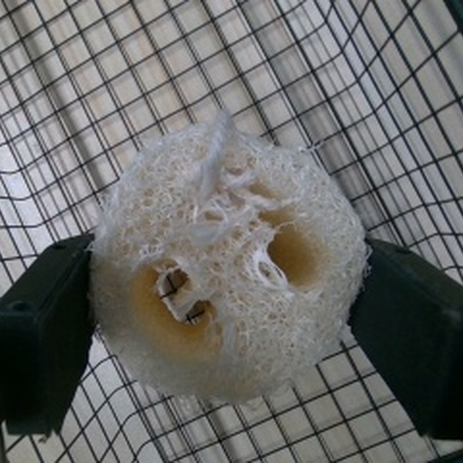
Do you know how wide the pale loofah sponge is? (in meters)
0.049m

